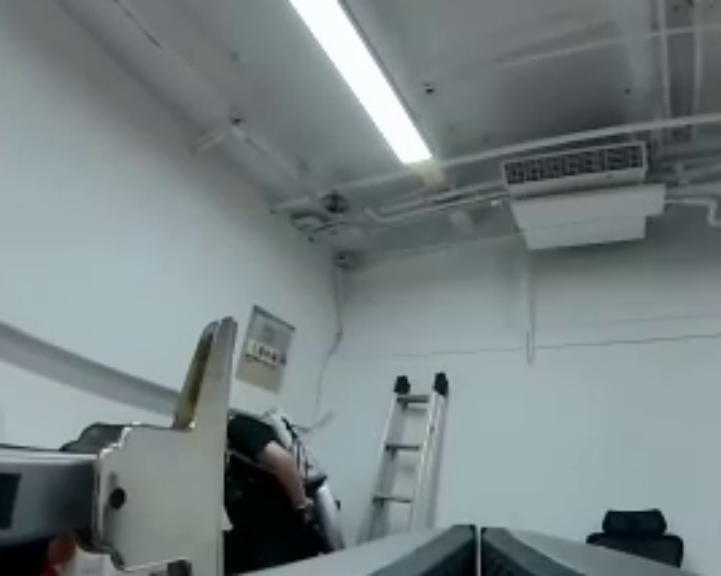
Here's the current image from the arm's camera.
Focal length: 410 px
Find the depth of the spot at 133,260. (Unit: metres)
Answer:
Around 8.48 meters.
Find the depth of the spot at 622,436. (Unit: metres)
Answer:
Around 7.10 meters.
Find the depth of the spot at 417,1. (Unit: metres)
Answer:
Around 7.13 meters.
Find the depth of the spot at 619,323. (Unit: metres)
Answer:
Around 8.33 meters.
Find the depth of the spot at 500,374. (Unit: metres)
Answer:
Around 9.53 meters.
